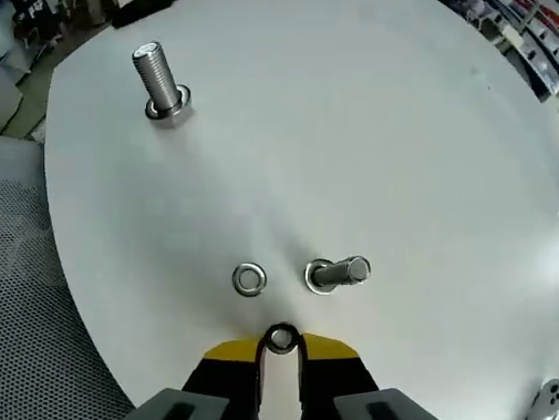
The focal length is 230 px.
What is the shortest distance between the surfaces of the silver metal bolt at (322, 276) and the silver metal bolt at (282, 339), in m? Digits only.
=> 0.027
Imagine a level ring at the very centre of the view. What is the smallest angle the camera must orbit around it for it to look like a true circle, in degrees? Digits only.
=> 19
